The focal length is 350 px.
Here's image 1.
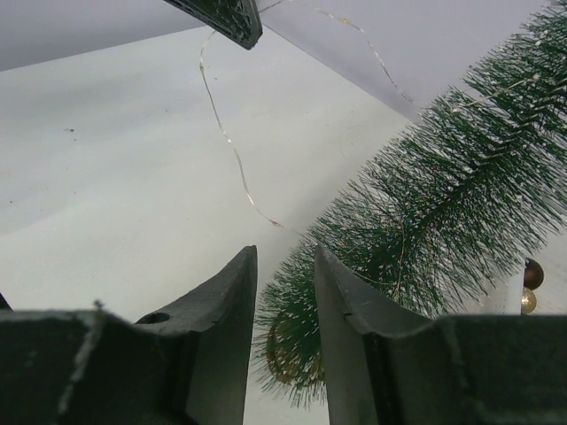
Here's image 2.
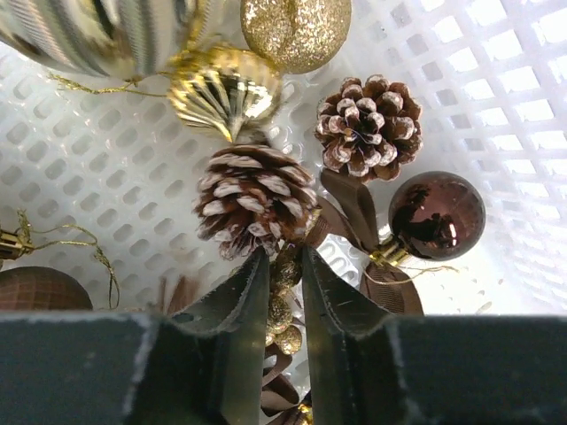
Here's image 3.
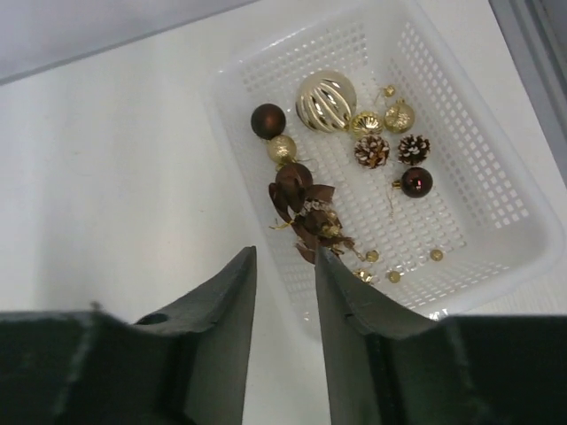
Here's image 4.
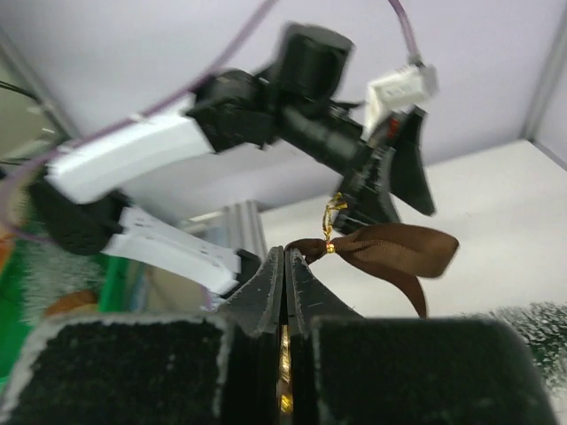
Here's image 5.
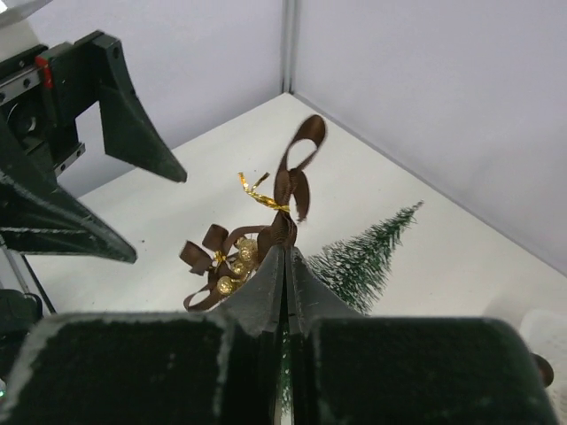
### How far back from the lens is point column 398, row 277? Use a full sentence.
The range from the camera to point column 398, row 277 is 62 centimetres.

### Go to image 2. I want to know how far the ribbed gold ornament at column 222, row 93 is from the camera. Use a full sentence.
The ribbed gold ornament at column 222, row 93 lies at roughly 11 centimetres from the camera.

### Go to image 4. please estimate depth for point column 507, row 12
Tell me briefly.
Point column 507, row 12 is at a depth of 68 centimetres.

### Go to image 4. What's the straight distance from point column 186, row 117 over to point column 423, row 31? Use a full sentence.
As the crow flies, point column 186, row 117 to point column 423, row 31 is 56 centimetres.

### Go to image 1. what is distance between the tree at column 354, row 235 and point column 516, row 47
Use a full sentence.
The Euclidean distance from the tree at column 354, row 235 to point column 516, row 47 measures 14 centimetres.

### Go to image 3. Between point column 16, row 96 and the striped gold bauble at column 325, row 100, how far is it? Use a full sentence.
The Euclidean distance from the striped gold bauble at column 325, row 100 to point column 16, row 96 measures 56 centimetres.

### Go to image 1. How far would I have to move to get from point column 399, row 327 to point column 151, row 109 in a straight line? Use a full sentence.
Going straight from point column 399, row 327 to point column 151, row 109 covers 58 centimetres.

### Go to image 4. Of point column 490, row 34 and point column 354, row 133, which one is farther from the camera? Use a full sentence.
Measured from the camera, the farther of point column 354, row 133 and point column 490, row 34 is point column 490, row 34.

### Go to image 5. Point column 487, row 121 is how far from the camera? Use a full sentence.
The range from the camera to point column 487, row 121 is 61 centimetres.

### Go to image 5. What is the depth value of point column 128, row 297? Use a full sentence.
Relative to the camera, point column 128, row 297 sits at a depth of 57 centimetres.

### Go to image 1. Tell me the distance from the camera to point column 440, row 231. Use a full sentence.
The image puts point column 440, row 231 at a depth of 21 centimetres.

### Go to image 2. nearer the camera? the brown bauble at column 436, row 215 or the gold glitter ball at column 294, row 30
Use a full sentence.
Comparing how far the brown bauble at column 436, row 215 and the gold glitter ball at column 294, row 30 are from the camera, the nearer is the gold glitter ball.

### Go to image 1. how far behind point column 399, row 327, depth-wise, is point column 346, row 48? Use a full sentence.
Measured from the camera, point column 346, row 48 sits behind point column 399, row 327 by 69 centimetres.

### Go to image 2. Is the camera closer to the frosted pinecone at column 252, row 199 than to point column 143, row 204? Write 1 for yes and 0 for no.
1

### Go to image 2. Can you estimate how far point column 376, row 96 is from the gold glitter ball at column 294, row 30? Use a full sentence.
Measured point to point, the gold glitter ball at column 294, row 30 and point column 376, row 96 are 3 centimetres apart.

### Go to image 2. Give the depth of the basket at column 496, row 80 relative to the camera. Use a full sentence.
The z-distance from the camera to the basket at column 496, row 80 is 10 centimetres.

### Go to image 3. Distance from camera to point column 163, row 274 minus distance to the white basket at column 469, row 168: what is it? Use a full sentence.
Seen from the camera, point column 163, row 274 lies further off than the white basket at column 469, row 168 by about 10 centimetres.

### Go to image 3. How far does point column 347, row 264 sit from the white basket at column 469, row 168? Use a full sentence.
Taking depth into account, the white basket at column 469, row 168 and point column 347, row 264 are 17 centimetres apart.

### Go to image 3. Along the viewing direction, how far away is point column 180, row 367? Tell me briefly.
The camera depth at point column 180, row 367 is 5 centimetres.

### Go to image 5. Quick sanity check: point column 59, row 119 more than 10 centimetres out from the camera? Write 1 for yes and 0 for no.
1

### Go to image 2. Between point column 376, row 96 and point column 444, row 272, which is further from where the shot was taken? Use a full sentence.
Between point column 444, row 272 and point column 376, row 96, the object deeper in the scene is point column 444, row 272.

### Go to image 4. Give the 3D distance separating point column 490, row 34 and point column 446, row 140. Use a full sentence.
The Euclidean distance from point column 490, row 34 to point column 446, row 140 measures 25 centimetres.

